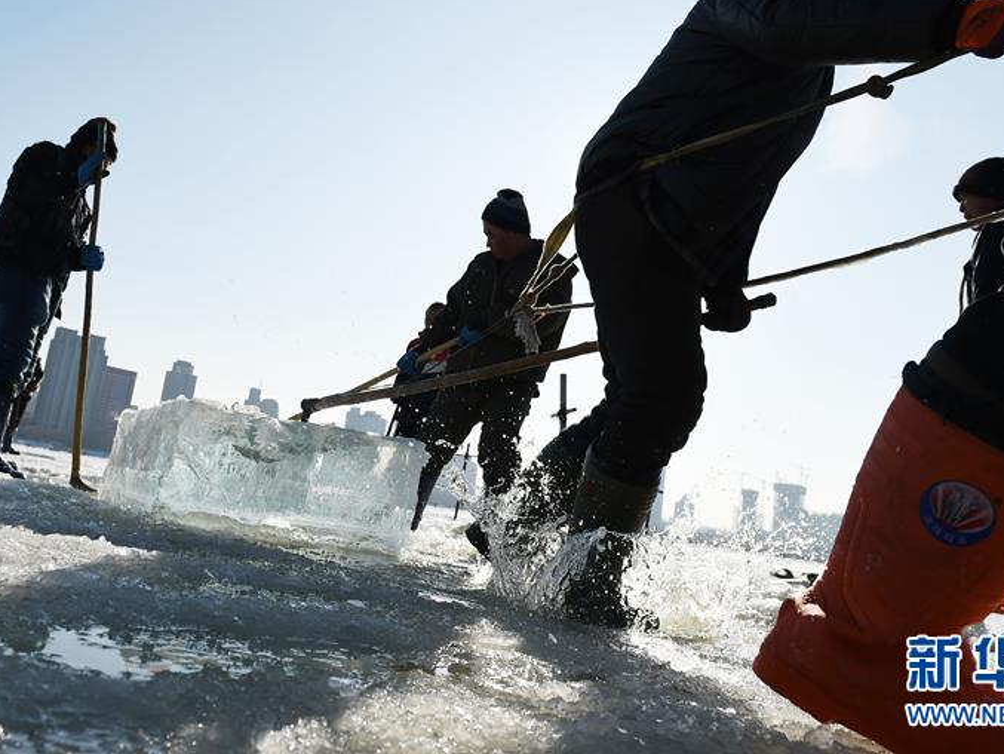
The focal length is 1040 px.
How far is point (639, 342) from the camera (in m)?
2.272
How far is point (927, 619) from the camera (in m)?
1.364
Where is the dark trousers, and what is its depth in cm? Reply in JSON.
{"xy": [639, 339], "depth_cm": 227.0}
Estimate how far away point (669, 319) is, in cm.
227.3
